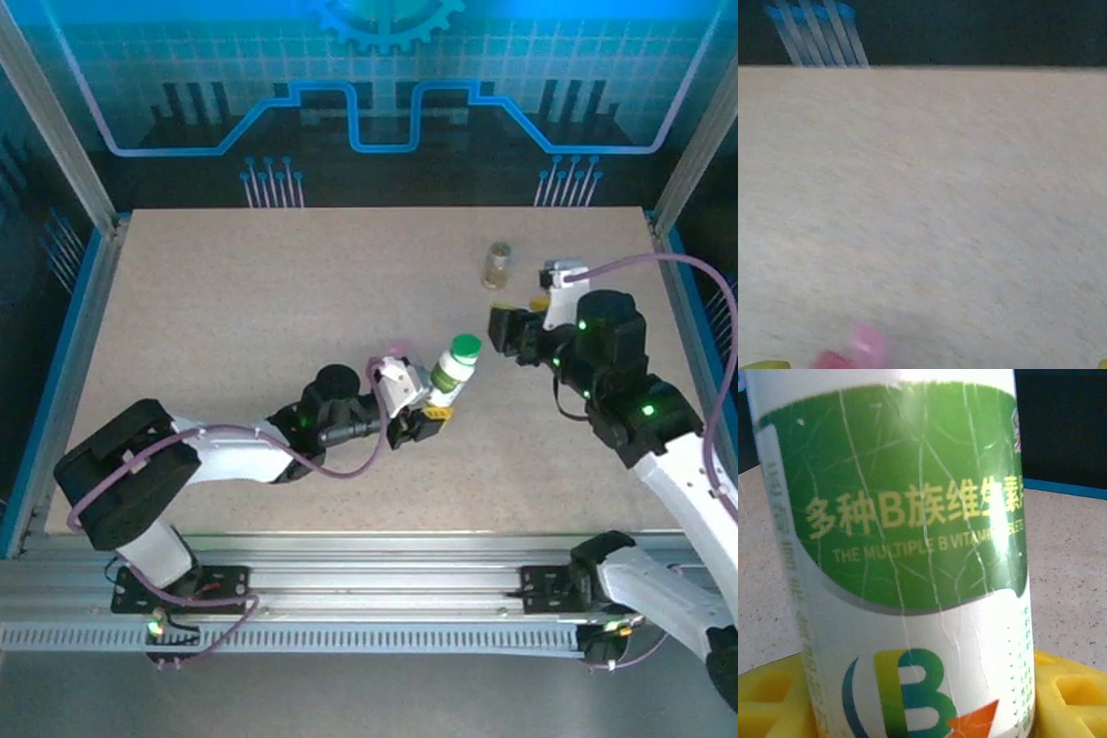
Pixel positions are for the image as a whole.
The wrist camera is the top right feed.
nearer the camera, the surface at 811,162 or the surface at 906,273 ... The surface at 906,273
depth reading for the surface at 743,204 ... 0.590 meters
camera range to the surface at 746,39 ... 0.759 meters
